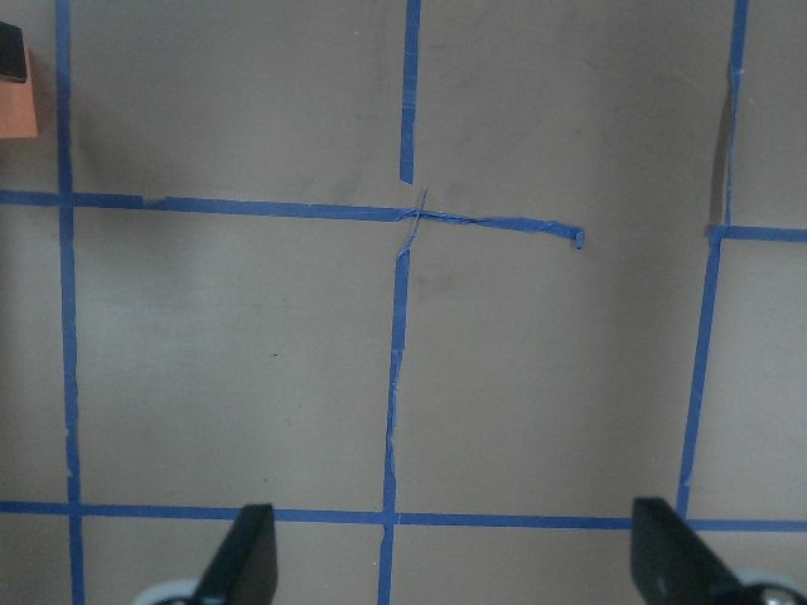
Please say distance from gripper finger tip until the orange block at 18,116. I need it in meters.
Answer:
0.404
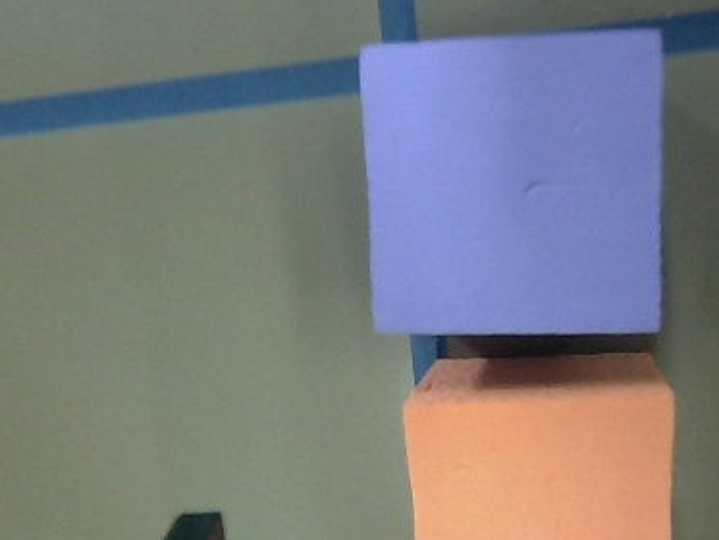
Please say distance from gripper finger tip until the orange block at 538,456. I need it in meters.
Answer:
0.034
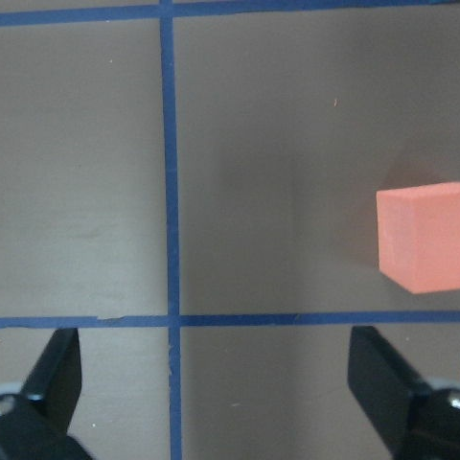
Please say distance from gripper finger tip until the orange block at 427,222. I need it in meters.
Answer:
0.202
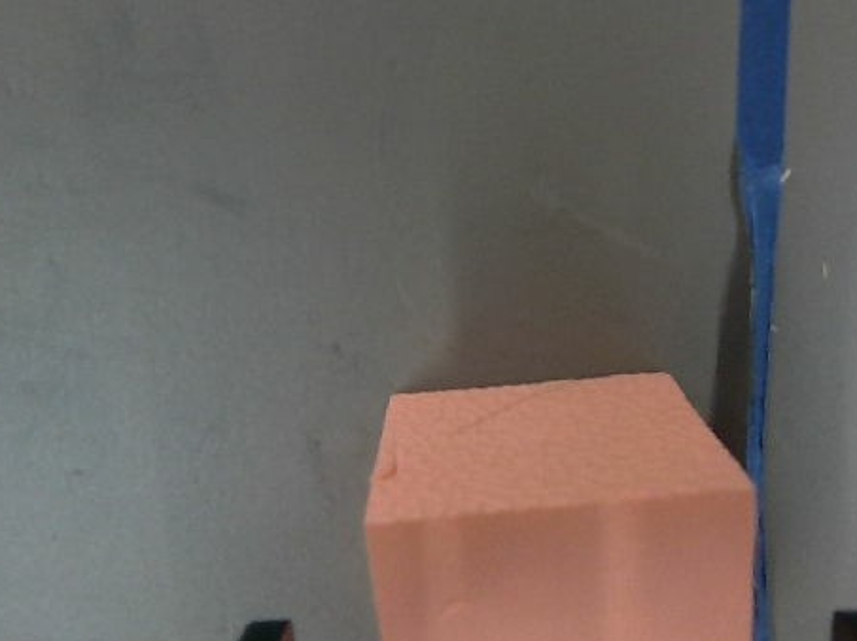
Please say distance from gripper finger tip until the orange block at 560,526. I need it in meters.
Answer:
0.043
